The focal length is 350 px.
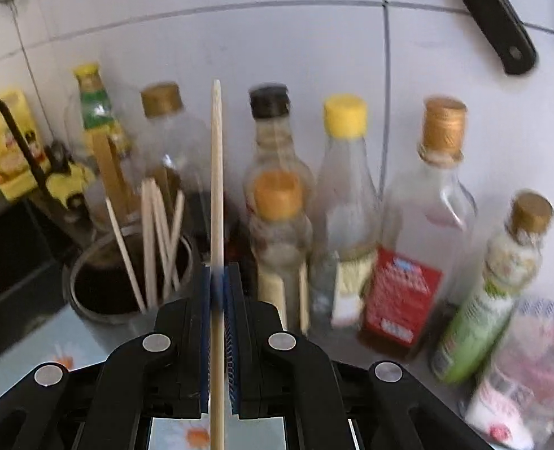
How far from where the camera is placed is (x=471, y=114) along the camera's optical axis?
22.2cm

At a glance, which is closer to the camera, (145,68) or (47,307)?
(145,68)

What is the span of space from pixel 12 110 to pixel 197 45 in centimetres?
54.9

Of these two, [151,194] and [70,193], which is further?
[70,193]

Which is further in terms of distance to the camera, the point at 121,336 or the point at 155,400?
the point at 121,336

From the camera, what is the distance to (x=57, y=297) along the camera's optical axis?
2.141 ft

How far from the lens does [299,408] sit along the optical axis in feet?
0.21

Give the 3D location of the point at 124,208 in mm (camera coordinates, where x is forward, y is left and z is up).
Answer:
(360, 168, 16)

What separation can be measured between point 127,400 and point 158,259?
232 mm

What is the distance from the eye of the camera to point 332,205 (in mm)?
265

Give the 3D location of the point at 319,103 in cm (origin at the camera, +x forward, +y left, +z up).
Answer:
(29.2, -4.0, 10.5)

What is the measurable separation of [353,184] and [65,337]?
0.38 metres

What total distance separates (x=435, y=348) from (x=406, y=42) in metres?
0.29

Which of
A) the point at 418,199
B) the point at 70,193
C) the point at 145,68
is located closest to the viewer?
the point at 418,199

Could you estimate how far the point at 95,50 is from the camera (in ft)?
1.38

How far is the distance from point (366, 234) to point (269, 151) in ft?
0.34

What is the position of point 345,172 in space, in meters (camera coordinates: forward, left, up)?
(0.251, -0.051, 0.037)

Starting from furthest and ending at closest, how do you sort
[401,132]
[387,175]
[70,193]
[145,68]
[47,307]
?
[47,307] > [70,193] > [145,68] > [387,175] > [401,132]

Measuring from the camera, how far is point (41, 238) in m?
0.70

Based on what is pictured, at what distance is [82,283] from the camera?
0.24 m

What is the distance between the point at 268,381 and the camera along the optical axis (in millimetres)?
78

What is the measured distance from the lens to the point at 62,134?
0.67 meters

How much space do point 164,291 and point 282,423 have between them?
0.558 ft
